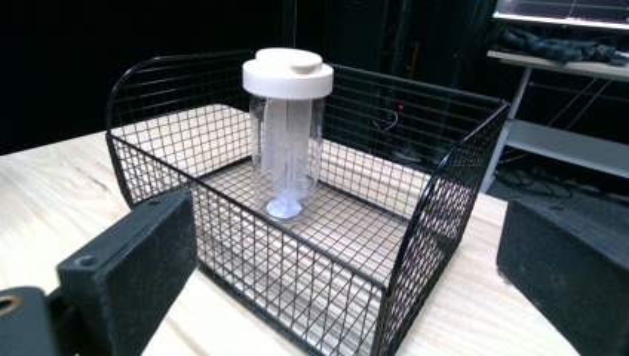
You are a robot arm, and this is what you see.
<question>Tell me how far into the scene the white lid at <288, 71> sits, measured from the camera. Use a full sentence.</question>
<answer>From where the picture was taken, the white lid at <288, 71> is about 0.27 metres away.</answer>
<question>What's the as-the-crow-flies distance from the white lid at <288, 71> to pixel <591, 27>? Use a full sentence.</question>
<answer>The vector from the white lid at <288, 71> to pixel <591, 27> has a length of 1.75 metres.</answer>
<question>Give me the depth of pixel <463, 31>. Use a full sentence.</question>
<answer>Pixel <463, 31> has a depth from the camera of 1.40 metres.</answer>
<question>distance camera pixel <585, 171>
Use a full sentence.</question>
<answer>The z-distance from the camera to pixel <585, 171> is 1.92 metres.</answer>
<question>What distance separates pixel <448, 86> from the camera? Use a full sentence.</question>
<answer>The camera's distance to pixel <448, 86> comes out to 1.52 metres.</answer>
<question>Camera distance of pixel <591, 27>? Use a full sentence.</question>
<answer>Pixel <591, 27> has a depth from the camera of 1.39 metres.</answer>
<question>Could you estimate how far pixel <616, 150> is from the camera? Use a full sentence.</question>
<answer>From the lens, pixel <616, 150> is about 1.52 metres away.</answer>
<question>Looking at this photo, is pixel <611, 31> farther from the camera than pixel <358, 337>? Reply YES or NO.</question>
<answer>YES</answer>
